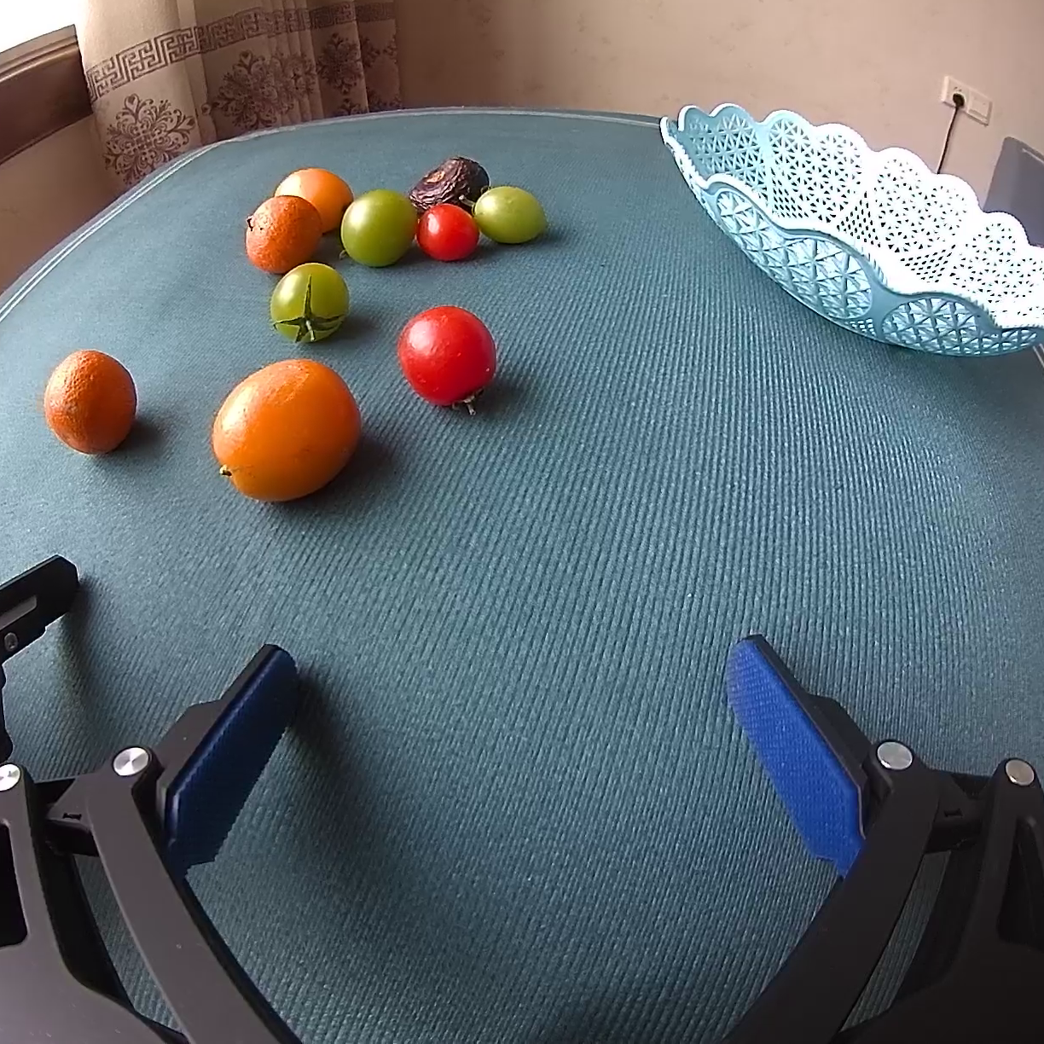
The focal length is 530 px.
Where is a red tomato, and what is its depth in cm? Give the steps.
Location: (447, 352)
Edge pixels: (413, 388), (480, 321)
Apparent size = sqrt((480 - 413)^2 + (388 - 321)^2) = 95 px
Actual size: about 2.7 cm
Distance = focal length * actual size / apparent size = 530 * 2.7 / 95 = 15.1 cm
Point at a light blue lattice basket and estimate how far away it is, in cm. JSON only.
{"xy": [888, 245], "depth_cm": 22.0}
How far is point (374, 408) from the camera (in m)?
0.158
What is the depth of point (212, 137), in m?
0.536
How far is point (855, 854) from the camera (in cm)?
4.8
